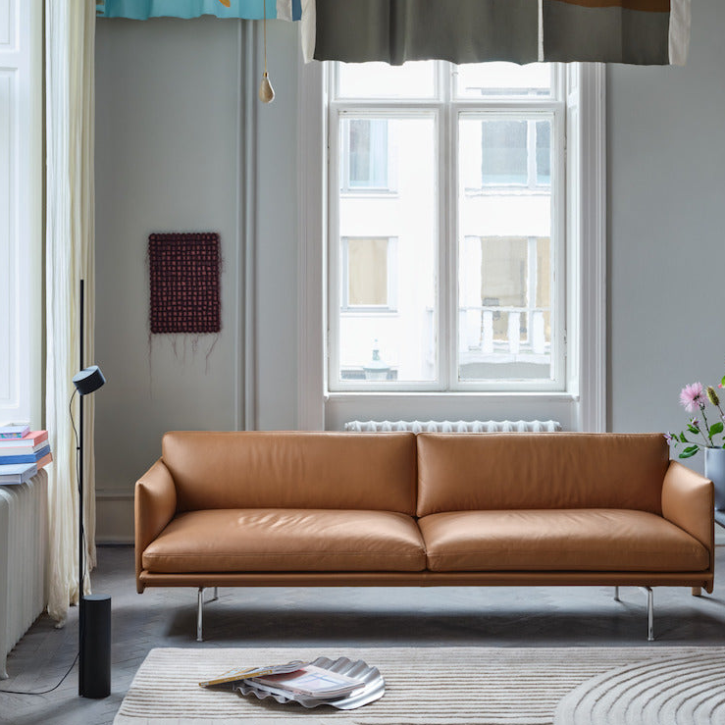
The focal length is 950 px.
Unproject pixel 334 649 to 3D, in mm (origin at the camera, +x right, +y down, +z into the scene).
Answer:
(-101, 1022, 3383)

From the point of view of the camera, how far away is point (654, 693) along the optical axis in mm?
2931

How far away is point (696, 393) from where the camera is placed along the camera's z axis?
4062mm

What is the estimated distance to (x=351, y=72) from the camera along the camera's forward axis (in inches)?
204

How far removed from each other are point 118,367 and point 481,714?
2871mm

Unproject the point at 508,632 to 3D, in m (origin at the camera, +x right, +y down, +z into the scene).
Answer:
(0.56, 1.02, 3.61)

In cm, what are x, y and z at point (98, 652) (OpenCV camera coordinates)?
(-81, 89, 293)

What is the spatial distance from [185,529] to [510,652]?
126 cm

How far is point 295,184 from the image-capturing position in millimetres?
4914

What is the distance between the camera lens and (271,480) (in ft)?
13.2

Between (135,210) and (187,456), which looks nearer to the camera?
(187,456)

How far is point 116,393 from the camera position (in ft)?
16.2

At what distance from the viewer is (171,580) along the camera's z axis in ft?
11.2

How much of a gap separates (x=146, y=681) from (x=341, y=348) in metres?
2.50

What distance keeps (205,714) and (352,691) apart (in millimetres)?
450

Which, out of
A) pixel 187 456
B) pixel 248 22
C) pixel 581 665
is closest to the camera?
pixel 581 665

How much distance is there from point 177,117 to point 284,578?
8.57 feet

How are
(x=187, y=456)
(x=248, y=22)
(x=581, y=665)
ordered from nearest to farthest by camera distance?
(x=581, y=665) → (x=187, y=456) → (x=248, y=22)

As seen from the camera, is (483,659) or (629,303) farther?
(629,303)

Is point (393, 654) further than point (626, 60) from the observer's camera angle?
No

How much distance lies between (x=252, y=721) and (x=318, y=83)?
129 inches

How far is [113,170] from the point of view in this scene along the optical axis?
16.1ft

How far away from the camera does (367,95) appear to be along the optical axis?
518cm
